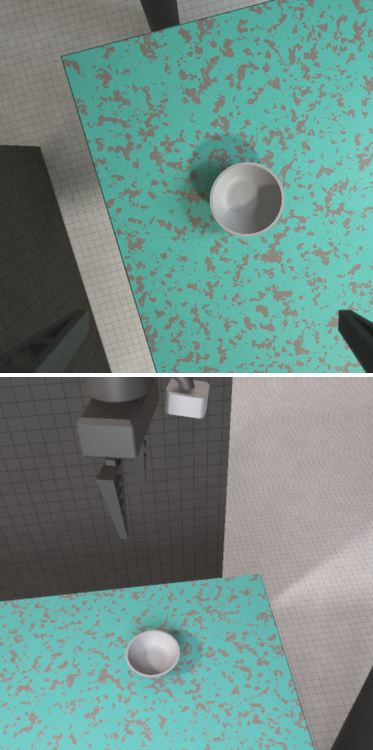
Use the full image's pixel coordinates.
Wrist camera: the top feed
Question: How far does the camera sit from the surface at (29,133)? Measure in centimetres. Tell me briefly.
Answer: The camera is 111.4 cm from the surface at (29,133).

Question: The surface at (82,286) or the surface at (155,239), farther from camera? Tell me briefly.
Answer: The surface at (82,286) is further.

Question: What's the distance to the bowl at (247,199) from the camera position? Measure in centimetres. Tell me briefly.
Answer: It's about 38.1 cm away.

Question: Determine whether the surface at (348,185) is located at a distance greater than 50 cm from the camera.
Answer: no

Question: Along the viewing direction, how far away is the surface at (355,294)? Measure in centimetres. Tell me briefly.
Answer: 39.2 cm, roughly.

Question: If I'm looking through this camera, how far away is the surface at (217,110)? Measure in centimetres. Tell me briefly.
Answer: 37.7 cm from the camera.

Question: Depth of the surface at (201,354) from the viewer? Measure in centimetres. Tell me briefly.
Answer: The surface at (201,354) sits about 40.4 cm away.

